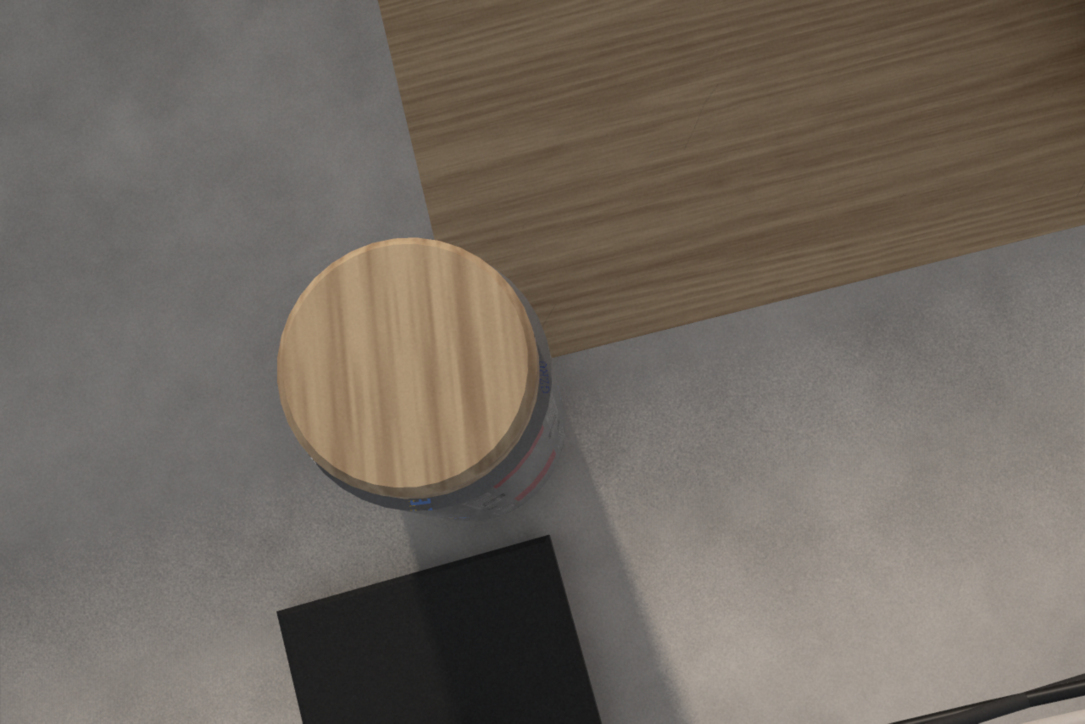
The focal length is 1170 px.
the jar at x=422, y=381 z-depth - 10.4 inches
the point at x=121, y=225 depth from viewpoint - 16.8 inches
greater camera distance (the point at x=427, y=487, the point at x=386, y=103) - The point at x=386, y=103
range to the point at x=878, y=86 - 16.5 inches
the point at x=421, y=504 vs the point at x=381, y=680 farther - The point at x=381, y=680
